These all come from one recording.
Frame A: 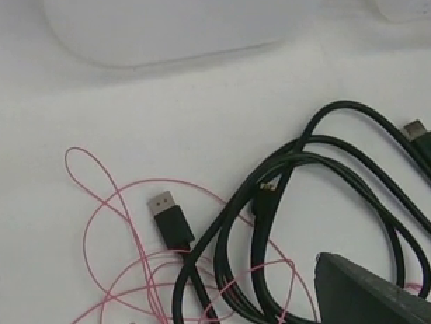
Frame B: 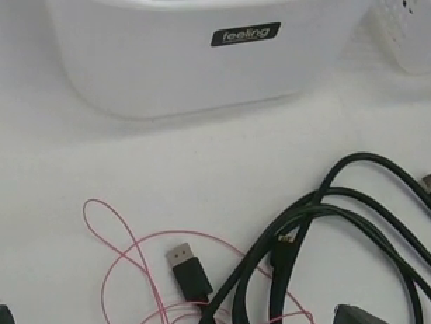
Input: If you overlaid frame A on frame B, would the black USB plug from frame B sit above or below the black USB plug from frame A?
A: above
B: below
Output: B
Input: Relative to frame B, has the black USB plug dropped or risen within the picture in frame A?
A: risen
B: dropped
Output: A
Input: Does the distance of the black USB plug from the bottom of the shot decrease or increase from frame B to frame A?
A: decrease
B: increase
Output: B
